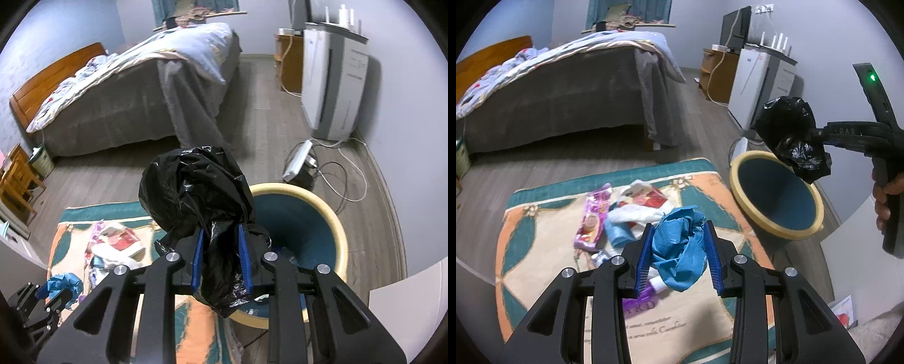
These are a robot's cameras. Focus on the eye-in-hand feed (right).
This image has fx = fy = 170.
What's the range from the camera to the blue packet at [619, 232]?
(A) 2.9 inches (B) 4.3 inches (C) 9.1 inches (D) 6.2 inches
(C)
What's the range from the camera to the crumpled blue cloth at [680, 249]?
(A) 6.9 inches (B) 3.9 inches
(B)
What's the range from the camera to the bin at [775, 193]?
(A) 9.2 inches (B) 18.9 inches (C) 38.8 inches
(B)
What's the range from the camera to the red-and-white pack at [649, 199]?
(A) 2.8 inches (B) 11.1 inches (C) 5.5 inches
(B)
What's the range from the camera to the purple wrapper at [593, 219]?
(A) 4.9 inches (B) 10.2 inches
(B)
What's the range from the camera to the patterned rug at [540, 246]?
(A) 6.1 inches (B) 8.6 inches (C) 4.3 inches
(B)
